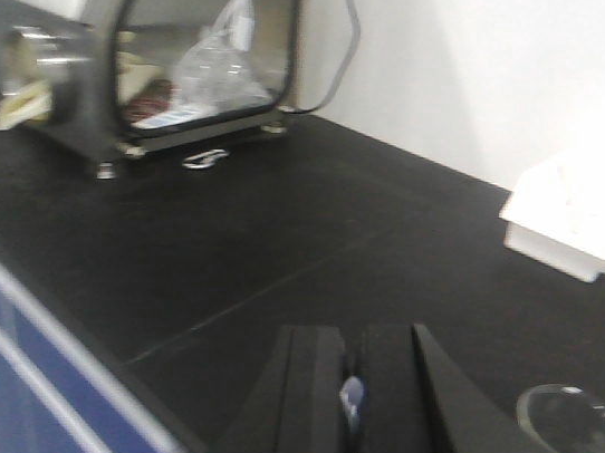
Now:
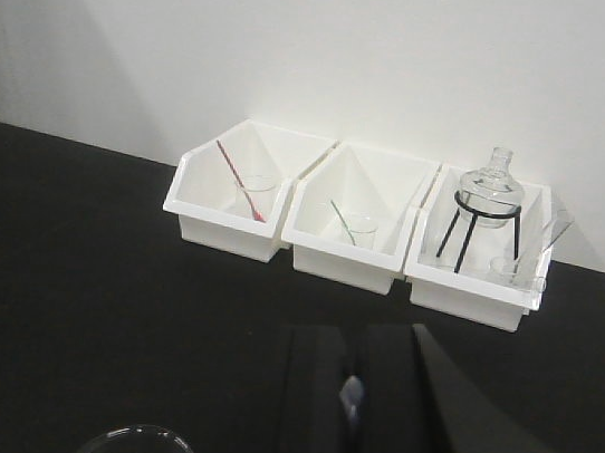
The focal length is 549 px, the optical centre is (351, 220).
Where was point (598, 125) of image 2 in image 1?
out of view
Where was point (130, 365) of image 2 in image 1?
[488, 342]
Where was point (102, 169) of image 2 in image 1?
[424, 173]
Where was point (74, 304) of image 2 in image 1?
[432, 282]
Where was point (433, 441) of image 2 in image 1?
on the gripper
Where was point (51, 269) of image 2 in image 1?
[408, 250]
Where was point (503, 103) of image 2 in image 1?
out of view
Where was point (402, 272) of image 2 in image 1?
out of view
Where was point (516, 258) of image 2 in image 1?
out of view
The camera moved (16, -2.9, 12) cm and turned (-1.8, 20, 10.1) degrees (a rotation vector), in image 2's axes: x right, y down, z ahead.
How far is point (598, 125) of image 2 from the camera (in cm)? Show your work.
Match in image 1: out of view, so can't triangulate
Depth ~ 70.9 cm
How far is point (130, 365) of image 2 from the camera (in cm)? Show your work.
Match in image 1: (488, 342)
Lens distortion: small
Corrected for the turn = (488, 342) rotated by (1.8, -20, -10.1) degrees = (311, 312)
Disparity in x = 311 - 130 = 181 px
Pixels from centre = 311 - 351 = -40 px
Depth = (focal length * move right - pixels from centre * move ahead) / disparity = (549 * 16 - (-40) * 12) / 181 = (8784 - (-480)) / 181 = 9264 / 181 = 51.2 cm
